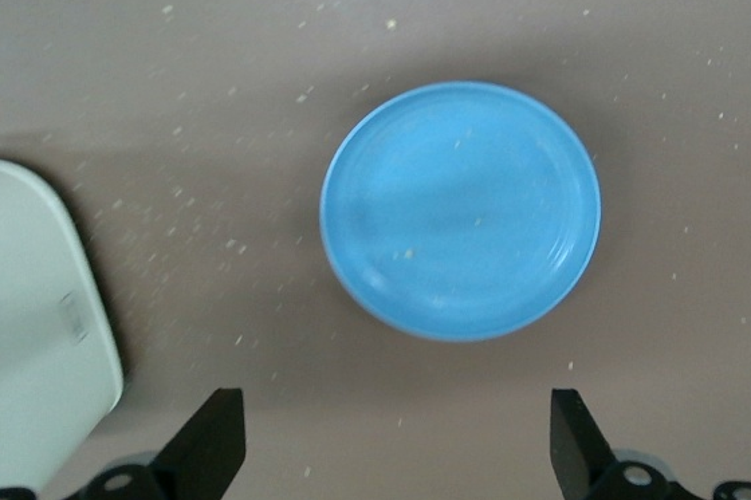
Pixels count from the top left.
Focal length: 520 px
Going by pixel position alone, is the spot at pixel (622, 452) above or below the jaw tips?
In the photo, the spot at pixel (622, 452) is below the jaw tips.
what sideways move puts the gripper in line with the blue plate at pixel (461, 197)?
Relative to the jaws, the side-to-side position of the blue plate is 3.2 centimetres to the right.
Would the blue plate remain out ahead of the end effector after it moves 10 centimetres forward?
Yep
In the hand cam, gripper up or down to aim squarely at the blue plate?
In the wrist camera frame, the gripper points at the blue plate by going up.
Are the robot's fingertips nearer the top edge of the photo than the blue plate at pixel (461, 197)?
Nope.
